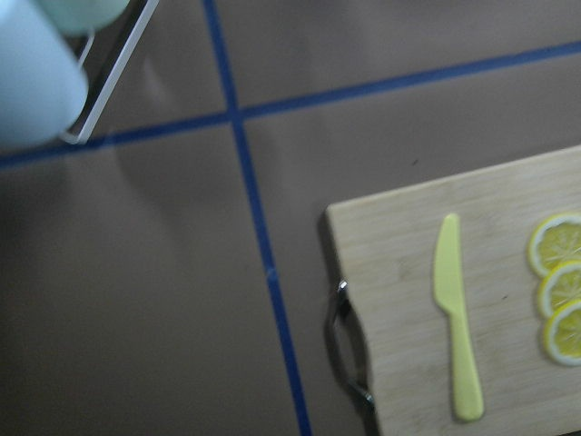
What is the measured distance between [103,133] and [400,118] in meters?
0.237

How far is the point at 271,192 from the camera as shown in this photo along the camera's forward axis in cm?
34.1

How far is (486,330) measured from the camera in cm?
34.1

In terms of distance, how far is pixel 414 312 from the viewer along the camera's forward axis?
33.7cm

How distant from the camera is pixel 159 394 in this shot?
13.72 inches

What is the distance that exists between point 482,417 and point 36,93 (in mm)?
388

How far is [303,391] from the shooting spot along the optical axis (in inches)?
13.98

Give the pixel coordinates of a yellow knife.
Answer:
(457, 314)

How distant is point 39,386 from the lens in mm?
343

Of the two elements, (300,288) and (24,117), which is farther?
(300,288)

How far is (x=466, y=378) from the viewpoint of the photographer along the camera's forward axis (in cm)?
34.0

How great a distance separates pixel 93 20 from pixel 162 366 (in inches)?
10.14

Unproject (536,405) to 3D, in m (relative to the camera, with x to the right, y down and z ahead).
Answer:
(0.202, 0.152, 0.346)

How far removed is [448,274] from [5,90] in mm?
314

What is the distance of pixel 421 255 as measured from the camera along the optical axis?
0.334 m

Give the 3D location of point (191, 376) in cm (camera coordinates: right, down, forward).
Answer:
(-8.2, 12.9, 34.9)
